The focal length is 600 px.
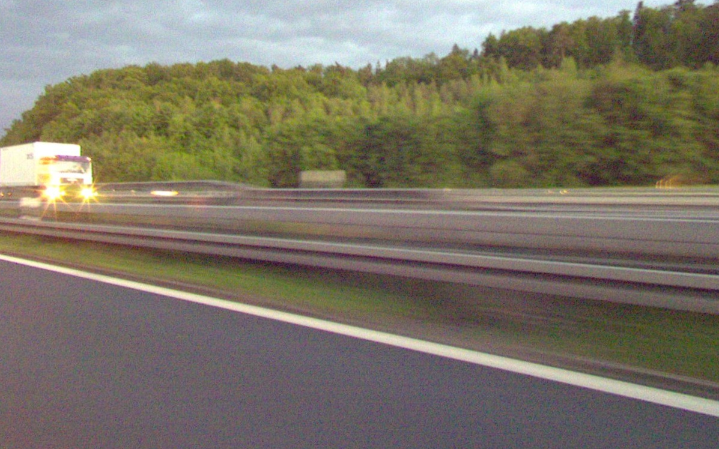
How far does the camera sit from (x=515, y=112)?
72.6m

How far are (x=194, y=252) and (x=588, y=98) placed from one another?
73.5 metres

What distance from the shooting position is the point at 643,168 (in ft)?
225

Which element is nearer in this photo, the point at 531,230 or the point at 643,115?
the point at 531,230

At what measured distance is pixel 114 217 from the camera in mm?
13475

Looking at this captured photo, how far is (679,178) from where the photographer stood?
228 ft

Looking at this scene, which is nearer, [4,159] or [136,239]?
[136,239]

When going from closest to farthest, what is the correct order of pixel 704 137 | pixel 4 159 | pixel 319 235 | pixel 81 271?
pixel 319 235 → pixel 81 271 → pixel 4 159 → pixel 704 137

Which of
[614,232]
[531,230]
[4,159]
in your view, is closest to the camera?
[614,232]

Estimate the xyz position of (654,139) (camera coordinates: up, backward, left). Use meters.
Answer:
(10.64, -75.97, -38.09)

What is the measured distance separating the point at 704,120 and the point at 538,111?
19.4m

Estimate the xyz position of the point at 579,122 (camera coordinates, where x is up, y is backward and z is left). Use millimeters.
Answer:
(11900, -70343, -26256)

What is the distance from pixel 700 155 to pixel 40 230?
75386 mm

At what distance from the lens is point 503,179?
74.2 meters

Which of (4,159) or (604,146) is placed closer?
(4,159)

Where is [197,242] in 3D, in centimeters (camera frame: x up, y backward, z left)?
(-28, -975, 260)

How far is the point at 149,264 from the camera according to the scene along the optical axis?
11332 millimetres

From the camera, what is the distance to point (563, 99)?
7222cm

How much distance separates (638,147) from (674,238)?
71374 millimetres

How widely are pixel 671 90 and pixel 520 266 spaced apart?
7888cm

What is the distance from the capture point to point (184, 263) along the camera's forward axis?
10897 mm

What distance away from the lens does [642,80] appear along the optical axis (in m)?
69.8

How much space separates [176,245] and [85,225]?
16.6 feet
